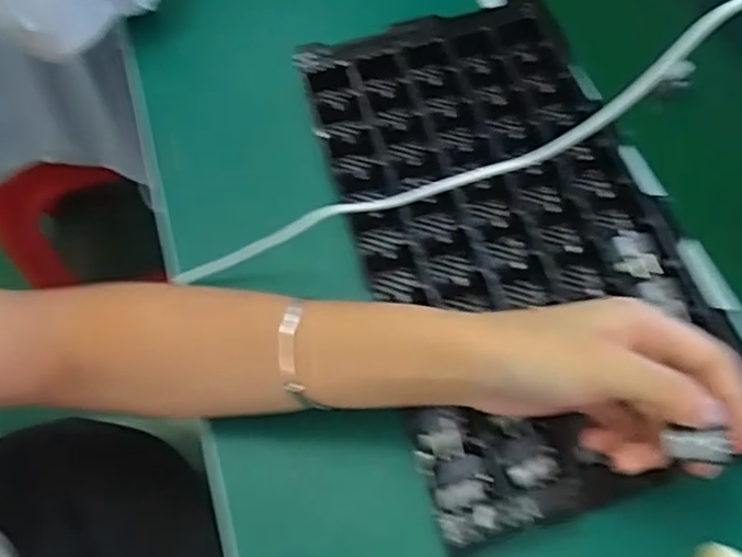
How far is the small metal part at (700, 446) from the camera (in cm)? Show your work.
Opposite edges: (662, 445), (731, 447)
True span ~ 3.1 cm
Apparent span = sqrt((731 - 662)**2 + (447 - 445)**2) = 69 px
Focal length ~ 680 px
Distance = focal length * true span / apparent span = 680 * 3.1 / 69 = 30.6 cm
